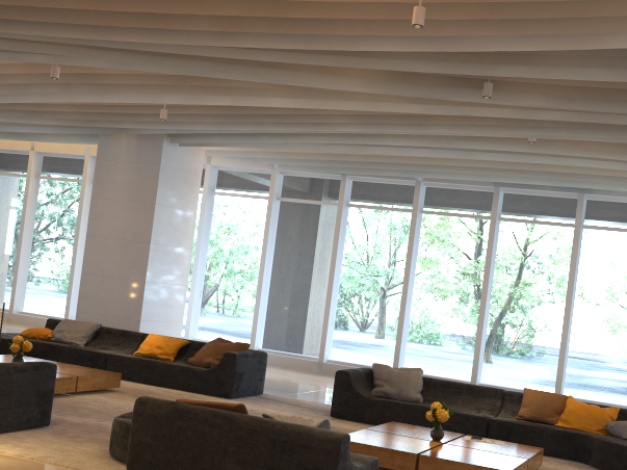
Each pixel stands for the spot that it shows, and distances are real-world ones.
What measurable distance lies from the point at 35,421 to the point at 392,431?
3.29 meters

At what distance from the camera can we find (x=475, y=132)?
10.5 meters

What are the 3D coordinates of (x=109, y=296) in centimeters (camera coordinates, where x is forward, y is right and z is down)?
(1505, -327, 100)

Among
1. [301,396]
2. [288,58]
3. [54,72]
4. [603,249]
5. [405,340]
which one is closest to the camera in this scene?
[288,58]

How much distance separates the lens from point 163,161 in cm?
1496

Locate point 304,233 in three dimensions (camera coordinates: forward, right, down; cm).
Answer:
(1670, -16, -2)

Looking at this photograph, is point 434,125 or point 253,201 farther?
point 253,201

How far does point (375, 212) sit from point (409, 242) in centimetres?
92

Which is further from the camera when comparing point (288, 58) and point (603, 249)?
point (603, 249)

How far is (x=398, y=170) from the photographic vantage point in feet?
50.5

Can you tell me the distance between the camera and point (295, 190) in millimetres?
16853

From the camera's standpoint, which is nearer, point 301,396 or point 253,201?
point 301,396

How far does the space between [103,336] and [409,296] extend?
5266 mm

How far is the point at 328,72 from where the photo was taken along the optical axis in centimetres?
897

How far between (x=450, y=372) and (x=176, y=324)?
4704 mm

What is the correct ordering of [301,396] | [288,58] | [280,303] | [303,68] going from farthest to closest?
[280,303] > [301,396] > [303,68] > [288,58]

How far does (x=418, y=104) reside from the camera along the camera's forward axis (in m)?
9.84

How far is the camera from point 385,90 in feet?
29.9

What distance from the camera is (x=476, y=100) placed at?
8.90 m

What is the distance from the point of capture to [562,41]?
6.75m

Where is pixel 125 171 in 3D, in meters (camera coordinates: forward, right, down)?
(15.15, -3.02, -1.02)

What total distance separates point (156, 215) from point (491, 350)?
5.88m

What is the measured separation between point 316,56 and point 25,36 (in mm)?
2789
